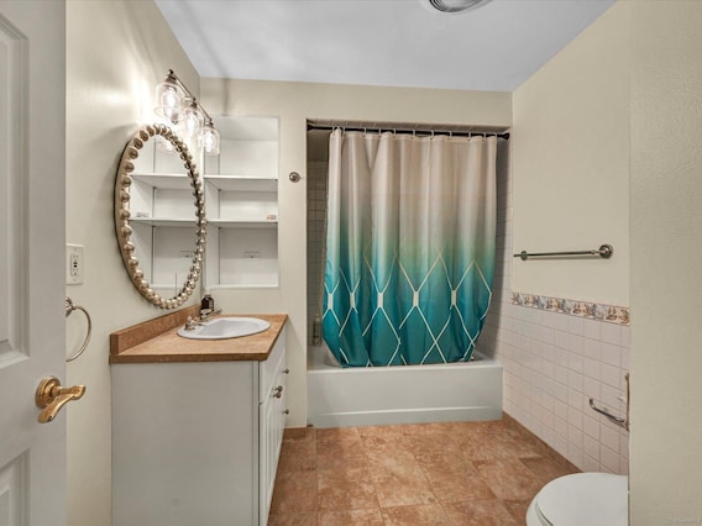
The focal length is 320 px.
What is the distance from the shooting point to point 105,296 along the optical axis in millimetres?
1119

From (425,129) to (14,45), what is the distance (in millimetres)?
2217

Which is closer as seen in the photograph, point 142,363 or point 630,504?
point 630,504

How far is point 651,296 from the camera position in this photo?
1.75 ft

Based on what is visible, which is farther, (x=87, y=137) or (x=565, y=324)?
(x=565, y=324)

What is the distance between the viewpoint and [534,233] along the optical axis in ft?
6.82

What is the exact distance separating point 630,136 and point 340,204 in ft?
5.82

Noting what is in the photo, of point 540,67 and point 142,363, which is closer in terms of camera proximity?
point 142,363

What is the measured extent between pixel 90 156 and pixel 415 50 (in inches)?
67.3

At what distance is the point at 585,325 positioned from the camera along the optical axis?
170cm

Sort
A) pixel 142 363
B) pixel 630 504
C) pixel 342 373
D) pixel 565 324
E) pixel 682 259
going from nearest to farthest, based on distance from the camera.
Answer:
1. pixel 682 259
2. pixel 630 504
3. pixel 142 363
4. pixel 565 324
5. pixel 342 373

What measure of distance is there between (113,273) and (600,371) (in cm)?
221

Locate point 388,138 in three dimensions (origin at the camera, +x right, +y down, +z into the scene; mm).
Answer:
(256, -874, 2260)

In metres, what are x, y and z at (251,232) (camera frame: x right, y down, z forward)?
(-0.73, -0.22, 2.29)

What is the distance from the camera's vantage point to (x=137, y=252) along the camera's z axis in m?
1.27

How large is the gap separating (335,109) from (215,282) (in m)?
1.45

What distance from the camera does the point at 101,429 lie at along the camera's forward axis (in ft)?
3.65

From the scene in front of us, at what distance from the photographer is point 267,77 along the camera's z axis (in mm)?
2064

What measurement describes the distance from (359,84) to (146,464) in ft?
7.76

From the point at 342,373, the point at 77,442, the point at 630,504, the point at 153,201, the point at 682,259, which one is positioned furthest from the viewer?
the point at 342,373

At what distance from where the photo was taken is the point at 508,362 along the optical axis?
229 cm

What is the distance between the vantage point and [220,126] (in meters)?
2.18

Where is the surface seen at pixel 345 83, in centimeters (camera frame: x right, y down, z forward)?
(-5, -122, 217)
